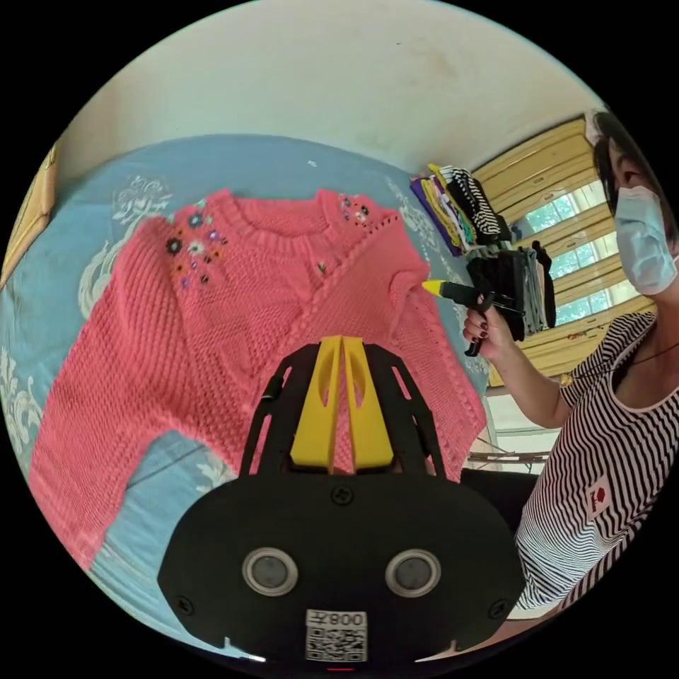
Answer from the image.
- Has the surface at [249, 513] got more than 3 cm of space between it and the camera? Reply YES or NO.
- YES
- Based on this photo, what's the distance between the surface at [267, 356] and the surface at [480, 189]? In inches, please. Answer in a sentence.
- The vector from the surface at [267, 356] to the surface at [480, 189] has a length of 50.1 in.
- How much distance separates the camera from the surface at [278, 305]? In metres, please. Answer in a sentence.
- From the lens, the surface at [278, 305] is about 0.256 m away.
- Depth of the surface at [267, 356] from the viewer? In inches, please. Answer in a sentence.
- The surface at [267, 356] is at a depth of 9.1 in.
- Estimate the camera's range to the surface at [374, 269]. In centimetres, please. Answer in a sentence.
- From the viewpoint of this photo, the surface at [374, 269] is 34.6 cm away.
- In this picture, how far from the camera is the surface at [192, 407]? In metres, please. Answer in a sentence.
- In camera coordinates, the surface at [192, 407] has a depth of 0.163 m.
